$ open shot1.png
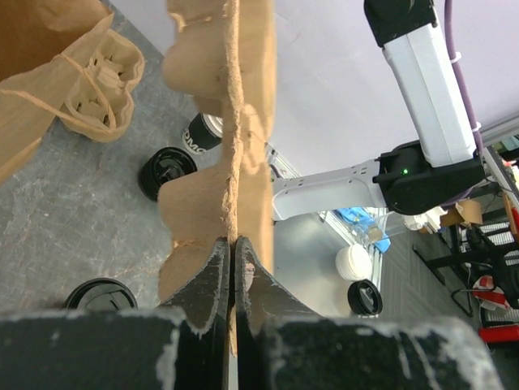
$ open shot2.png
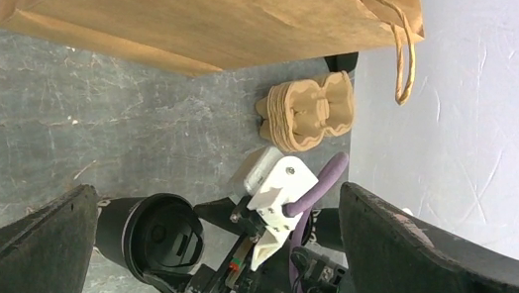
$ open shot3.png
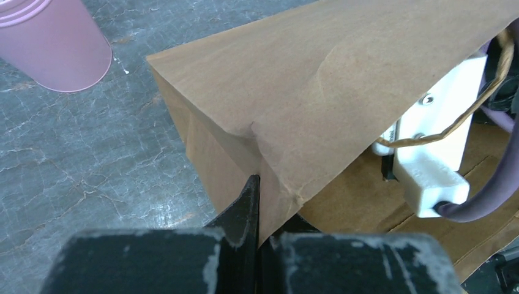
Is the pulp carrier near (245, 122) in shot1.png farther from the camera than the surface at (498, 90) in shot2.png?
Nope.
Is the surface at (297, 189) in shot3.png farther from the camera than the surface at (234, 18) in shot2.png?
Nope.
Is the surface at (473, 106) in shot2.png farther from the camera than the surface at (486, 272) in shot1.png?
Nope.
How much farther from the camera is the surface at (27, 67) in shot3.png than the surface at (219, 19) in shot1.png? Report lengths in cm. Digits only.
13.0
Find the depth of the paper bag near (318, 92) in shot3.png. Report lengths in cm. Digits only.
13.1
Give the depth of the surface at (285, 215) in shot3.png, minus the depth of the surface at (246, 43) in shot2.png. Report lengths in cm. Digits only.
-31.7
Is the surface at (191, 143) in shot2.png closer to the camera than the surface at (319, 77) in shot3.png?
Nope.
